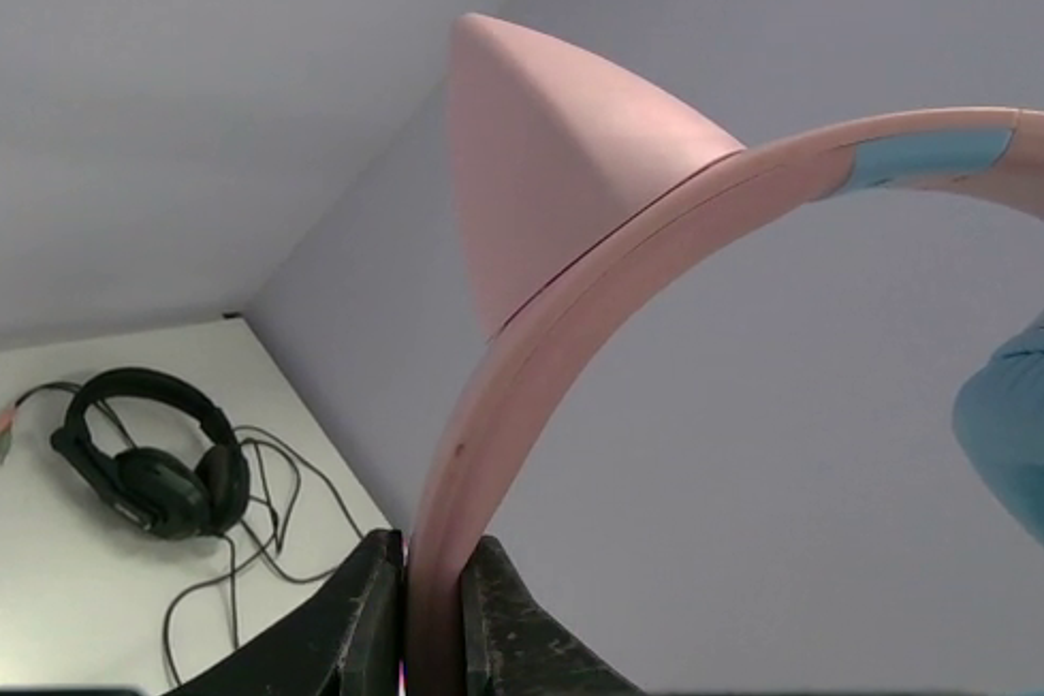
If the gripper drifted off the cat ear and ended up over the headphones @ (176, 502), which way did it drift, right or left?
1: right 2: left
2

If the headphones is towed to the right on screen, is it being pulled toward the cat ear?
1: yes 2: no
1

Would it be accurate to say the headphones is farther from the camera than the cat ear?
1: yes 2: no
1

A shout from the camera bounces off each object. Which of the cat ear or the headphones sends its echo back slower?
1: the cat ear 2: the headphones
2

